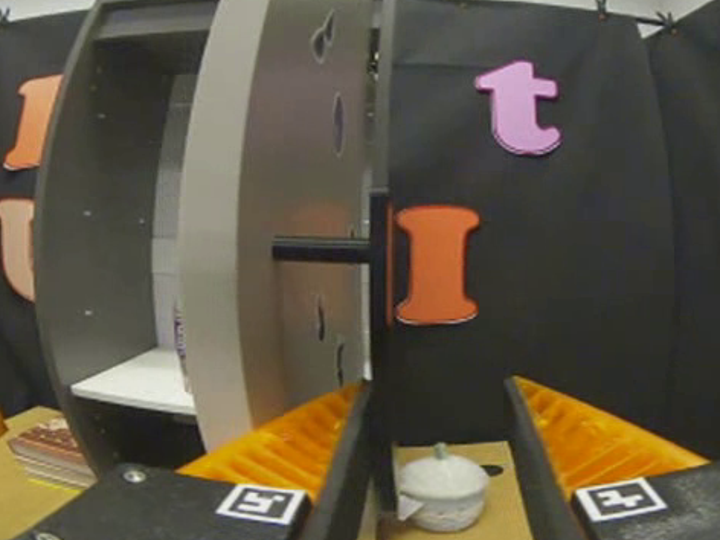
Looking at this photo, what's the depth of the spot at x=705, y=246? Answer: 90.3 centimetres
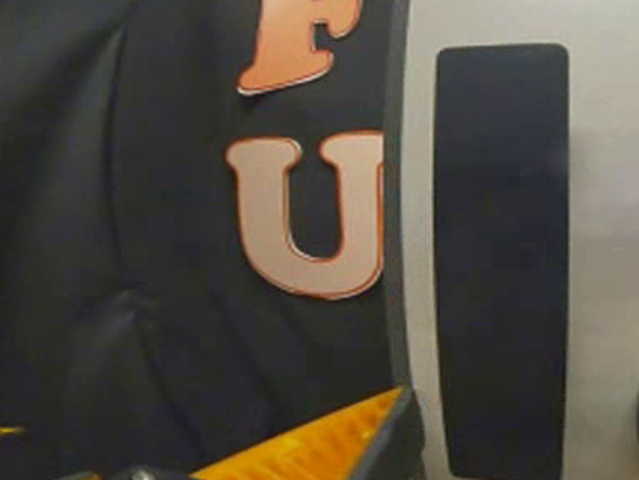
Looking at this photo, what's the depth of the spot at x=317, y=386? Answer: 91.2 centimetres
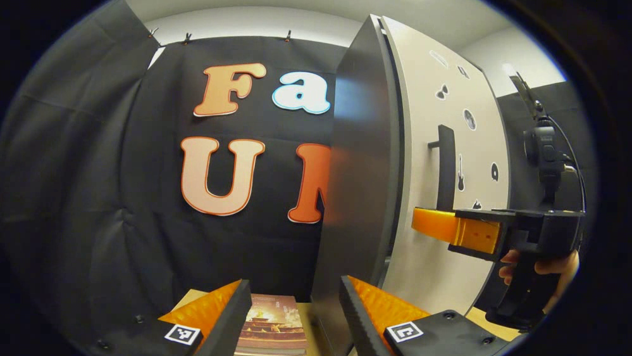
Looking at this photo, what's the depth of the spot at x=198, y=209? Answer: 63.0 centimetres
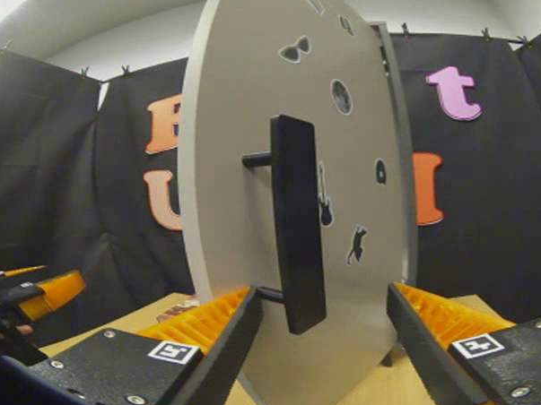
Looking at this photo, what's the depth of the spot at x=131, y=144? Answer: 114.2 centimetres
